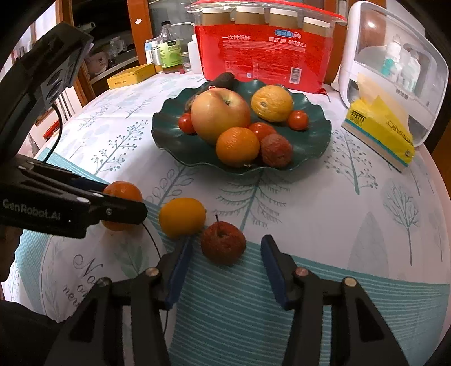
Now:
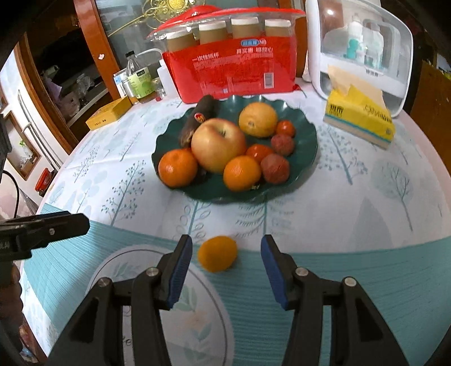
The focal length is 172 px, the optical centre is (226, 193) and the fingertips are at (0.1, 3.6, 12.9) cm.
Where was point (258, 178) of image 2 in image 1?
[254, 155]
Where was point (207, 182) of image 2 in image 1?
[198, 148]
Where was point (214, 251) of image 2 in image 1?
[177, 213]
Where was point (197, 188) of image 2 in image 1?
[186, 152]
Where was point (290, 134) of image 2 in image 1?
[302, 124]
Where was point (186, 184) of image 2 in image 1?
[176, 146]
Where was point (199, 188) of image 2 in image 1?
[188, 152]
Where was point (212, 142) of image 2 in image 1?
[212, 106]
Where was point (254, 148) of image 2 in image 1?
[257, 125]
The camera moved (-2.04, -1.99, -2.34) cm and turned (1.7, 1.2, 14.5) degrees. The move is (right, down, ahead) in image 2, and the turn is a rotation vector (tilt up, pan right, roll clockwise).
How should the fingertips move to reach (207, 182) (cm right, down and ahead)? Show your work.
In image 1: (198, 148)
Lens distortion: small
Without the rotation = (198, 148) rotated by (-1.7, -1.2, -14.5) degrees = (185, 162)
Disparity in x = 185 - 207 = -22 px
Pixels from centre = 185 - 226 = -41 px
Depth = (focal length * move right - pixels from centre * move ahead) / disparity = (172 * (-2.04) - (-41) * (-2.34)) / (-22) = (-350.88 - 95.94) / (-22) = -446.82 / (-22) = 20.3 cm
Right of the camera = (x - centre x) * depth / focal length = (207 - 226) * 20.3 / 172 = -2.2 cm
Down from the camera = (y - centre y) * depth / focal length = (182 - 193) * 20.3 / 172 = -1.3 cm
From the fingertips = (right, down, depth) - fingertips = (-2.2, -1.3, 20.3) - (0.1, 3.6, 12.9) = (-2.3, -4.9, 7.4) cm
Between the fingers? no
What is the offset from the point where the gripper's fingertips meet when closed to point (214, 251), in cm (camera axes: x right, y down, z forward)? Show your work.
In image 1: (177, 213)
Lens distortion: small
Without the rotation = (177, 213) rotated by (-1.7, -1.2, -14.5) degrees = (180, 231)
Disparity in x = 180 - 214 = -34 px
Pixels from centre = 180 - 226 = -46 px
Depth = (focal length * move right - pixels from centre * move ahead) / disparity = (172 * (-2.04) - (-46) * (-2.34)) / (-34) = (-350.88 - 107.64) / (-34) = -458.52 / (-34) = 13.5 cm
Right of the camera: about -0.9 cm
Down from the camera: about 4.7 cm
From the fingertips = (right, down, depth) - fingertips = (-0.9, 4.7, 13.5) - (0.1, 3.6, 12.9) = (-1.0, 1.1, 0.6) cm
Between the fingers? maybe
